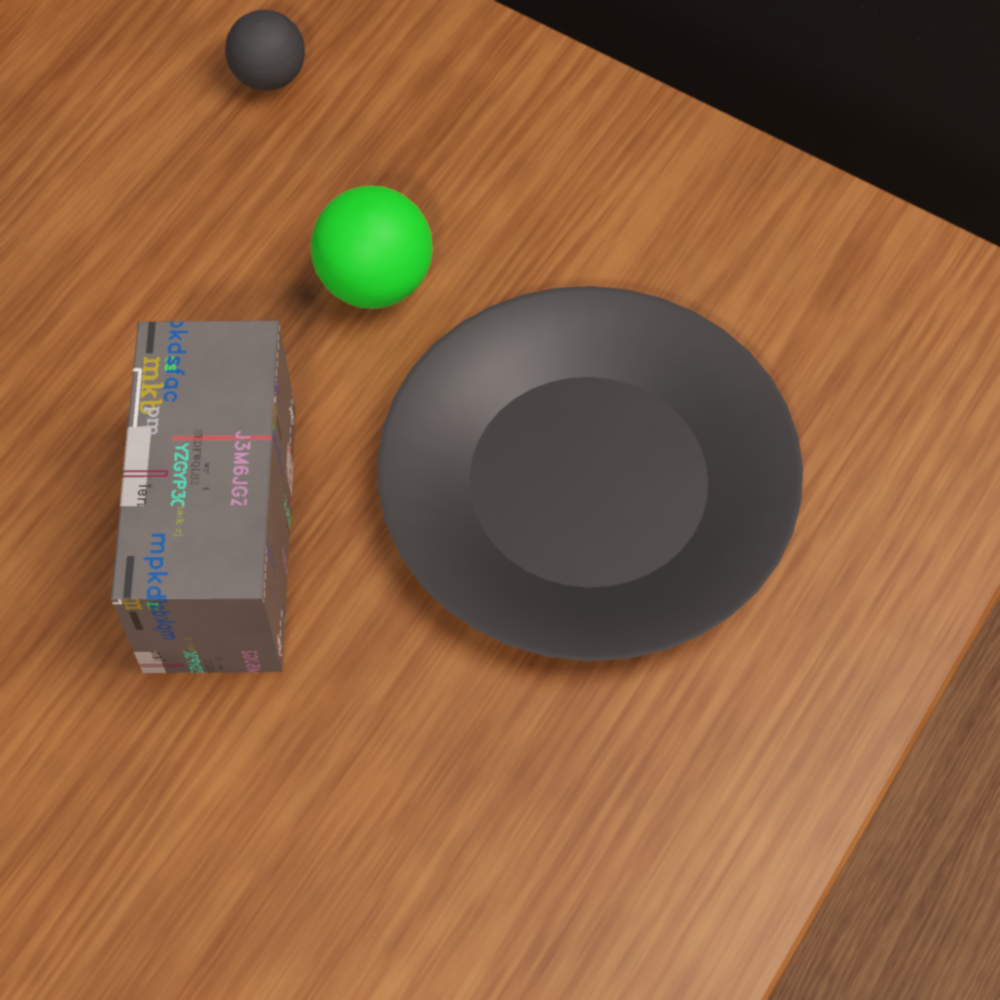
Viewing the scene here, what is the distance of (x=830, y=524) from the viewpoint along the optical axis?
88.4 centimetres

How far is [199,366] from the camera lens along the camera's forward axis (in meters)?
0.833

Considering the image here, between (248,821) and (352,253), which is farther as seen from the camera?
(352,253)

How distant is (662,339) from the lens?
914 mm

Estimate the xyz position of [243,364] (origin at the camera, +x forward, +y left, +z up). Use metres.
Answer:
(0.833, 0.108, 0.057)

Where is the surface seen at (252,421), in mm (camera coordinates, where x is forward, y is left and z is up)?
(820, 103, 33)

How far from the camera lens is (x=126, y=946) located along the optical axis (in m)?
0.797

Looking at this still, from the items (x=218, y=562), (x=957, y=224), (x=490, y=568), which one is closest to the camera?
(x=218, y=562)

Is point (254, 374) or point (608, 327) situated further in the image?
point (608, 327)

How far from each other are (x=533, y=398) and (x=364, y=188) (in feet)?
0.407

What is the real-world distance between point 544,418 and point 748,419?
0.093m

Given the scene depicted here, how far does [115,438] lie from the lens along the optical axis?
2.973 ft

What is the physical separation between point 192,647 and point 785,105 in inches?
31.08

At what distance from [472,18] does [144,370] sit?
0.303 meters

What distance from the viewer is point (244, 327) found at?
2.761 feet

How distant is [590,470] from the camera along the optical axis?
892mm

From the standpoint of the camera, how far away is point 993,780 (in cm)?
148.9

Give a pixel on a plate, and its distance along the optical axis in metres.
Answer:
(590, 473), 0.892 metres
